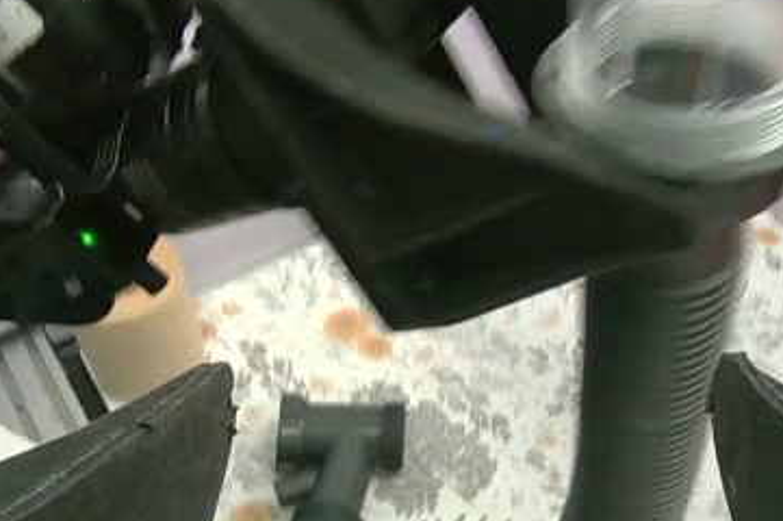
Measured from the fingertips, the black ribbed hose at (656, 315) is 3.8 in away.
